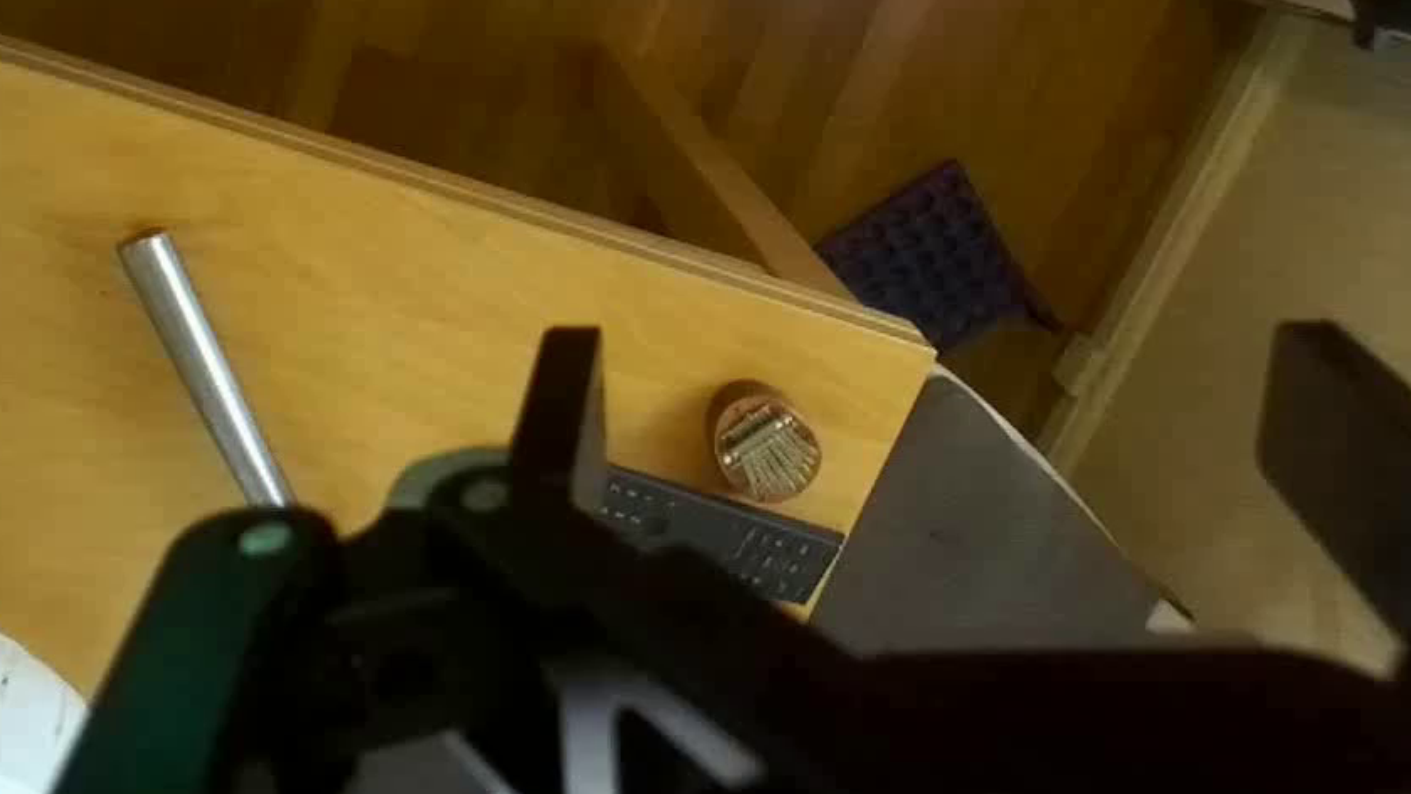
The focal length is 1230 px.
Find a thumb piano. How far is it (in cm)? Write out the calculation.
Location: (771, 443)
Edges: (721, 392), (798, 494)
Span in pixels = sqrt((798 - 721)**2 + (494 - 392)**2) = 128 px
Real span ~ 6.6 cm
Distance = focal length * real span / span in pixels = 1230 * 6.6 / 128 = 63.4 cm
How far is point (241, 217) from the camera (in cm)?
53.2
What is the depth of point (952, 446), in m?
0.958
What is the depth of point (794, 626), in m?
0.090
